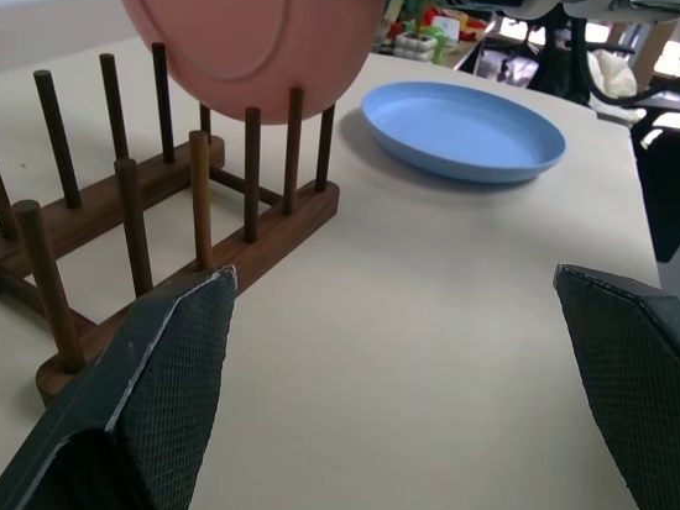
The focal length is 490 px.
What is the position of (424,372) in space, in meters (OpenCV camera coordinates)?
(0.042, 0.058, 0.240)

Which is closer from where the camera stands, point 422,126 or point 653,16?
point 653,16

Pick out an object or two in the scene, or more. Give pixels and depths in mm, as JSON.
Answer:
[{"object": "light blue round plate", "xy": [465, 129], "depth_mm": 495}]

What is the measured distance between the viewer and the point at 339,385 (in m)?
0.227

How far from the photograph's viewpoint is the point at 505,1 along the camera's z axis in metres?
0.210

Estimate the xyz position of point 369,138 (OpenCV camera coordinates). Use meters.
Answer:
(0.027, -0.108, 0.447)

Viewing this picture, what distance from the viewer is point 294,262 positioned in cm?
29.7

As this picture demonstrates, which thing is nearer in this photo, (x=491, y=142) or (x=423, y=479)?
(x=423, y=479)

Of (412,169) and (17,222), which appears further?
(412,169)

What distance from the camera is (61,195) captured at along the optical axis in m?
0.320

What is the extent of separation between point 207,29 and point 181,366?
250mm

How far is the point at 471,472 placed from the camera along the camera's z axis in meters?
0.201

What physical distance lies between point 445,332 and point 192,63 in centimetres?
21.7

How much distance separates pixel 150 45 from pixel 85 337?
0.195 meters

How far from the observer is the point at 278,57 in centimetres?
25.5

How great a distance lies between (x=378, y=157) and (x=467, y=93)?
18.7cm

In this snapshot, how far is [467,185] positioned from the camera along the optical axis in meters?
0.405

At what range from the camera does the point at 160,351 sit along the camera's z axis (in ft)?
0.224
